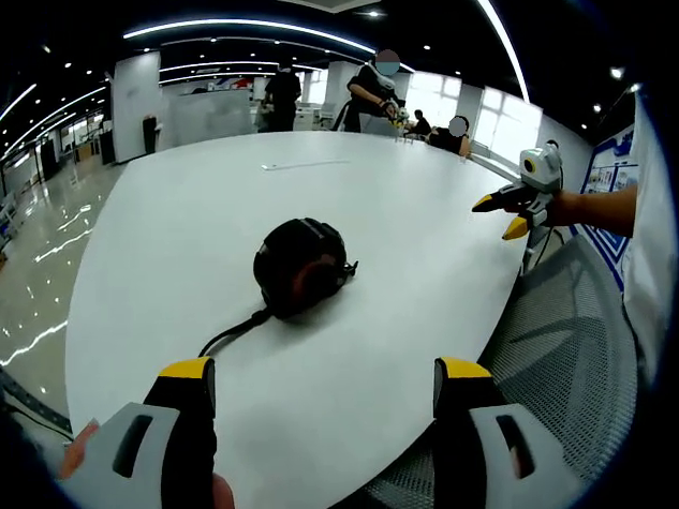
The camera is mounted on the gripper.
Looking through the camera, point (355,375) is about 0.174 meters away.
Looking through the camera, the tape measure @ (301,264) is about 0.175 meters away.
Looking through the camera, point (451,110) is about 4.598 meters away.
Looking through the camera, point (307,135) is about 1.044 meters away.
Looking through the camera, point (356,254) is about 0.308 meters away.
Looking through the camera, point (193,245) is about 0.268 meters away.
